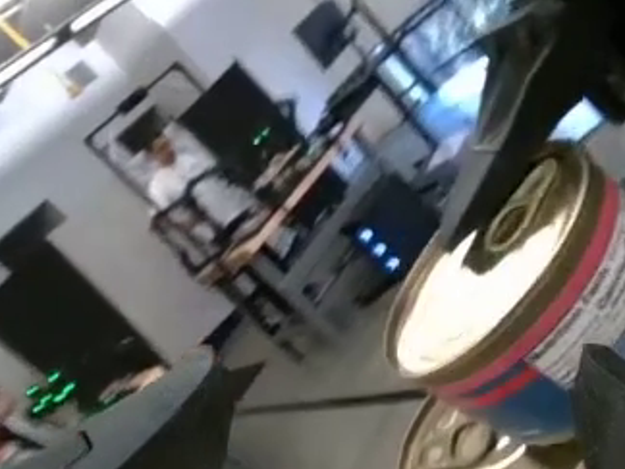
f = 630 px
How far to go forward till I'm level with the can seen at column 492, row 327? I'd say 4.1cm.
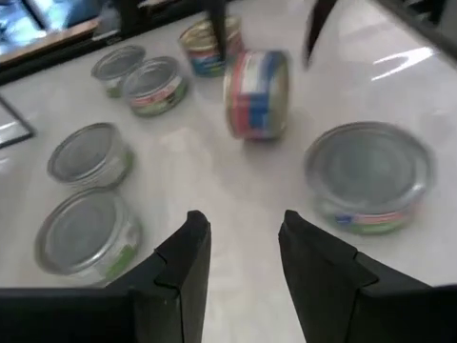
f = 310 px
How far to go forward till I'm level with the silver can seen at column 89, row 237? I'd say 12.3cm.
